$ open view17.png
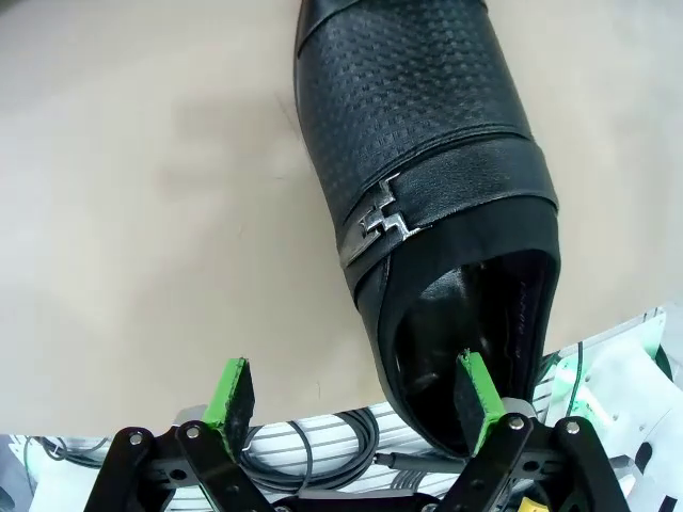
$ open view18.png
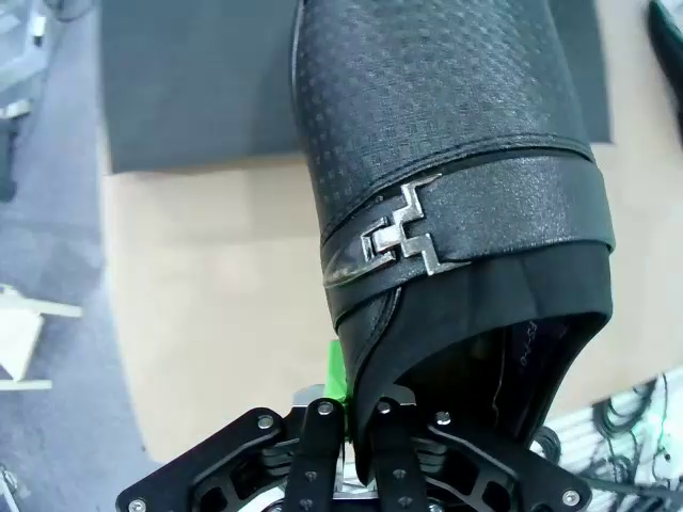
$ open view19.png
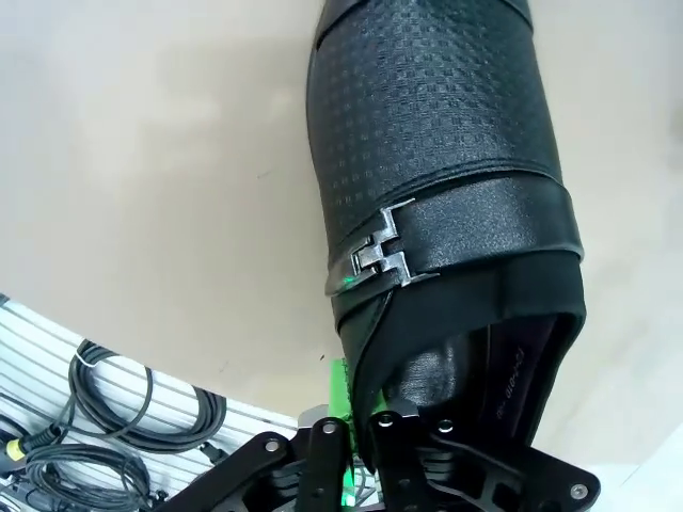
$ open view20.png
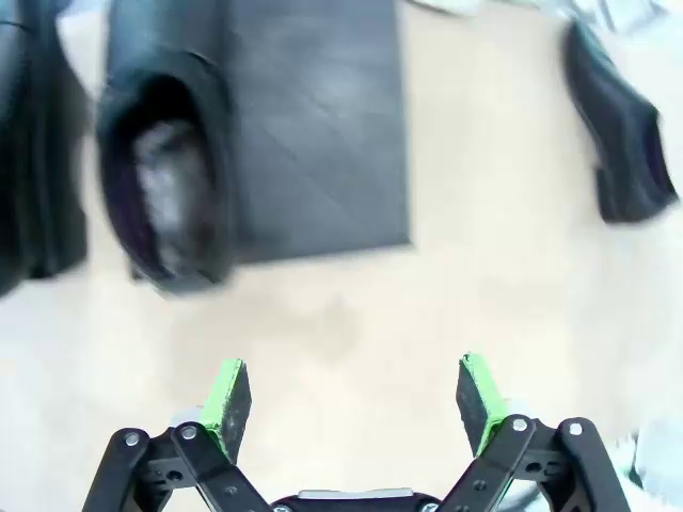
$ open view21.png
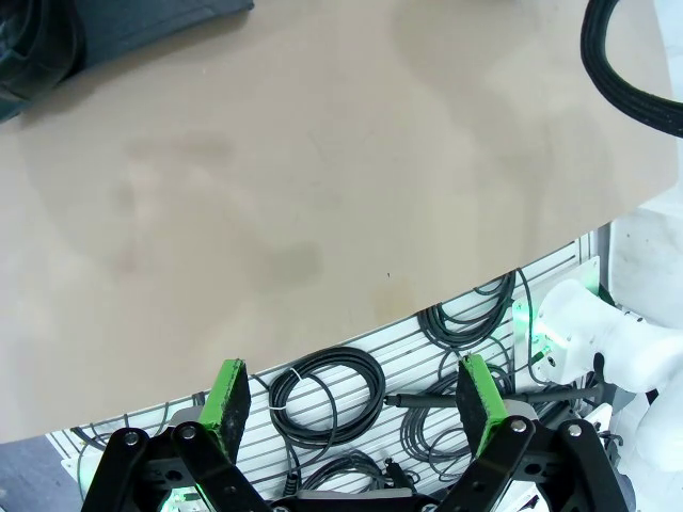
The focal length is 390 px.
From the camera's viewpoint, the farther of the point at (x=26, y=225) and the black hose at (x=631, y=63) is the black hose at (x=631, y=63).
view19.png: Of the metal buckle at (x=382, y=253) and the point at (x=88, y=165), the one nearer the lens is the metal buckle at (x=382, y=253).
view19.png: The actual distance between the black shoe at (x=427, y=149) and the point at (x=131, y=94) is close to one hundred twenty-six millimetres.
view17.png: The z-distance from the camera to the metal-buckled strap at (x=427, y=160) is one hundred twenty millimetres.
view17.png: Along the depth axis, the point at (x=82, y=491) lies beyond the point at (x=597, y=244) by one hundred forty-four millimetres.
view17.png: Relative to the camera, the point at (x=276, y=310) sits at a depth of two hundred thirteen millimetres.
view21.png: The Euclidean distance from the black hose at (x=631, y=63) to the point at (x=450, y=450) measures seven hundred fifty-three millimetres.
